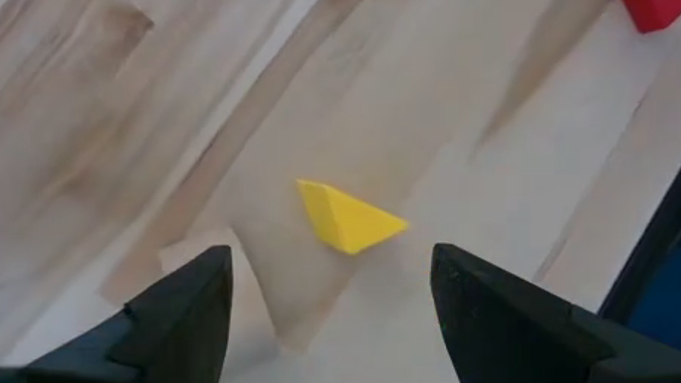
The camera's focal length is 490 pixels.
Input: how much further does the gripper need to advance to be level with the yellow wedge
Output: approx. 7.2 centimeters
Input: L/R offset to the yellow wedge from the tips?
Output: 0.9 centimeters to the right
